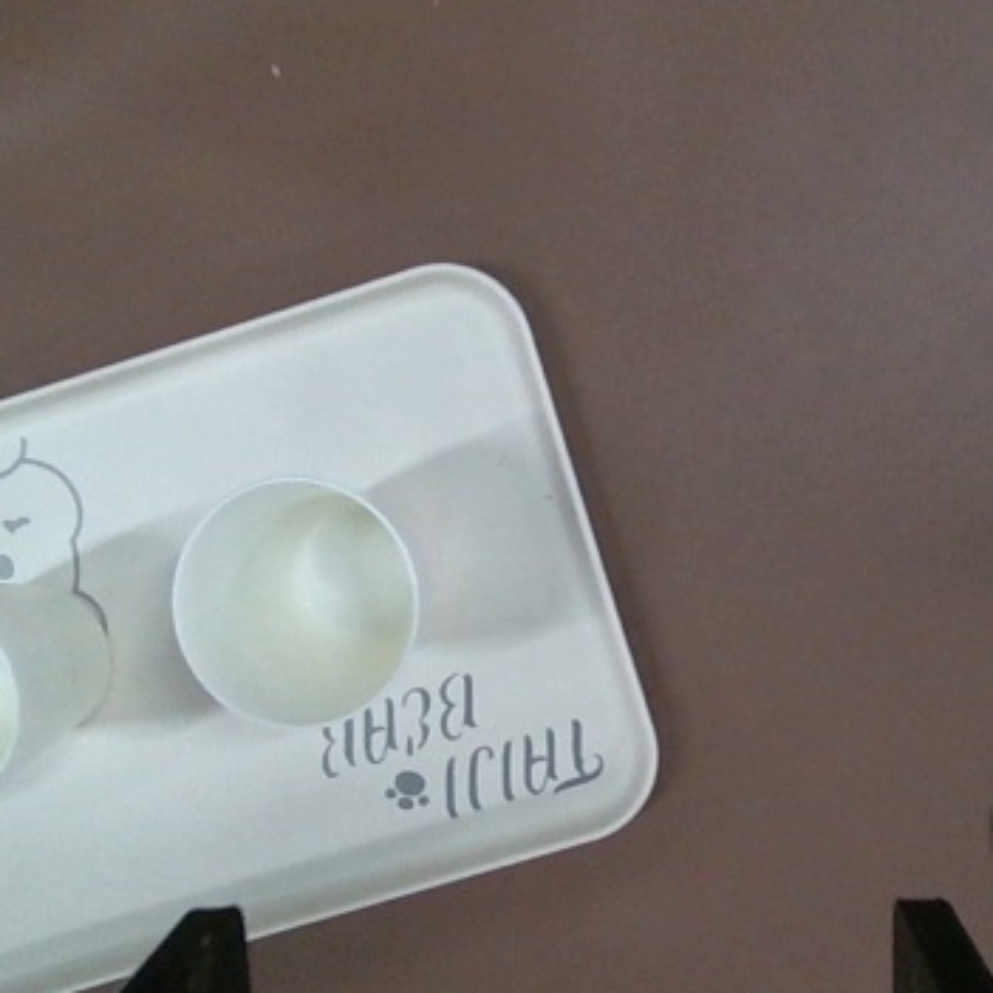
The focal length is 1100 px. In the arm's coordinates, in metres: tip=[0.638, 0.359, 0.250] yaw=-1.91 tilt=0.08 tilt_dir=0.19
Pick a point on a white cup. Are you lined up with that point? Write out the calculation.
White cup: pixel (298, 592)
Where the gripper would land: (631, 648)
Error right in the picture ≈ -0.127 m
Error up in the picture ≈ 0.022 m
Picture right, in the arm's axes = (cos(yaw), sin(yaw)) = (cos(-1.91), sin(-1.91)) = (-0.333, -0.943)
Picture up, in the arm's axes = (-sin(yaw), cos(yaw)) = (0.943, -0.333)
Move = error right · picture right + error up · picture up = -0.127 · (-0.333, -0.943) + 0.022 · (0.943, -0.333) = (0.063, 0.112) m
Target = tip + move = (0.638, 0.359) + (0.063, 0.112) = (0.701, 0.471) m
Length of the move = √(0.063² + 0.112²) = 0.129 m
Lined up (within 0.02 m)? 0.129 ≥ 0.02, so no
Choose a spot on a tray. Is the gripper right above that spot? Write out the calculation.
Tray: pixel (504, 753)
Where the gripper would land: (631, 648)
Error right in the picture ≈ -0.049 m
Error up in the picture ≈ -0.041 m
Picture right, in the arm's axes = (cos(yaw), sin(yaw)) = (cos(-1.91), sin(-1.91)) = (-0.333, -0.943)
Picture up, in the arm's axes = (-sin(yaw), cos(yaw)) = (0.943, -0.333)
Move = error right · picture right + error up · picture up = -0.049 · (-0.333, -0.943) + (-0.041) · (0.943, -0.333) = (-0.022, 0.060) m
Target = tip + move = (0.638, 0.359) + (-0.022, 0.060) = (0.616, 0.419) m
Length of the move = √((-0.022)² + 0.060²) = 0.064 m
Lined up (within 0.02 m)? 0.064 ≥ 0.02, so no
